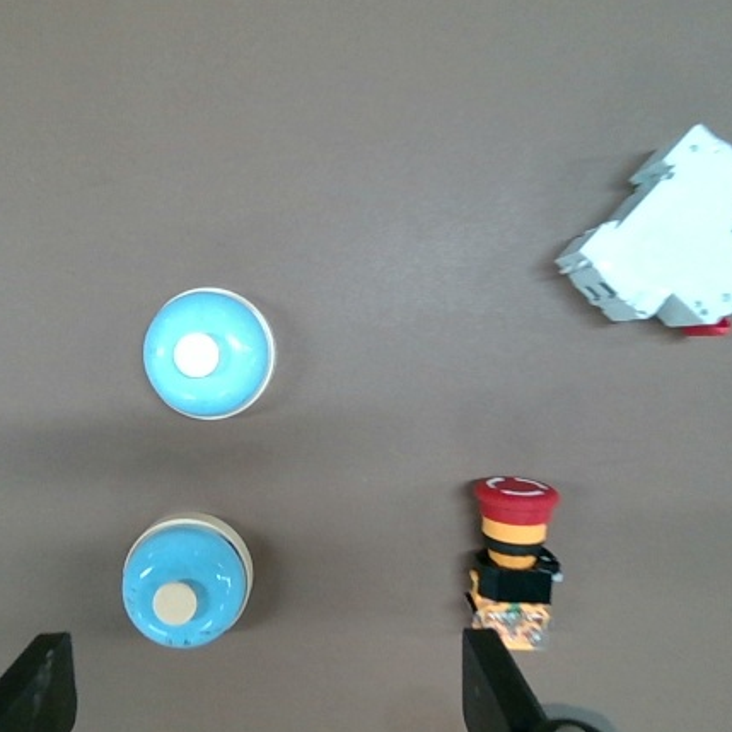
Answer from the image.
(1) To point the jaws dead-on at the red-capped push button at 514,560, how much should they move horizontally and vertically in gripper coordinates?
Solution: Right: 107 millimetres, then down: 30 millimetres.
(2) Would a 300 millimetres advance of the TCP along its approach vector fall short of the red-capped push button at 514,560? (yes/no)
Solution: No.
